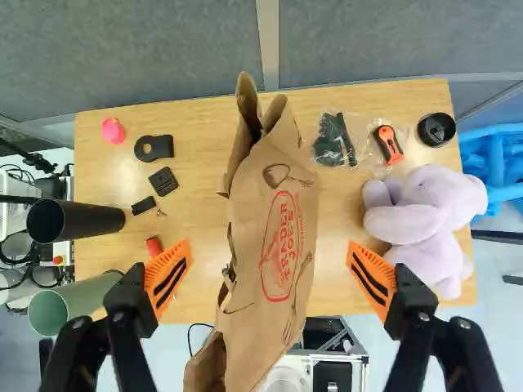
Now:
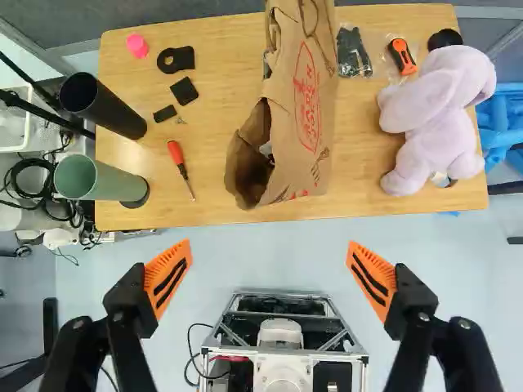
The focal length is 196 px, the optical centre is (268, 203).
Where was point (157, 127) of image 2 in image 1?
[136, 219]
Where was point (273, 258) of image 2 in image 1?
hidden
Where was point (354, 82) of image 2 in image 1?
[338, 173]
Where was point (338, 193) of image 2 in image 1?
[323, 291]
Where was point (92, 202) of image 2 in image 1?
hidden
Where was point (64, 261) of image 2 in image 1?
hidden
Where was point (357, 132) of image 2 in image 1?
[342, 225]
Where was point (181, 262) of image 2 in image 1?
on the gripper
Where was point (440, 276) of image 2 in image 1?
hidden
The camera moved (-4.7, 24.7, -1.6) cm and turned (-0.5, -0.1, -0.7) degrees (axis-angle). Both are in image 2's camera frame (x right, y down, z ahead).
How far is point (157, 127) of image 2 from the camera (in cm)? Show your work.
Same point in image 1: (136, 219)
Lens distortion: small
Corrected for the turn = (136, 219) rotated by (0.5, 0.1, 0.7) degrees = (136, 216)
Shift in y = 216 - 127 = 89 px
Pixels from centre = 216 - 203 = 13 px
Depth = (focal length × move down - pixels from centre × move ahead) / shift = (196 × 24.7 - 13 × (-1.6)) / 89 = (4841.2 - (-20.8)) / 89 = 4862 / 89 = 54.6 cm
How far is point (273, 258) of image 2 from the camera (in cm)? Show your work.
Same point in image 1: hidden, so can't triangulate
Depth by eye ≈ 119.5 cm
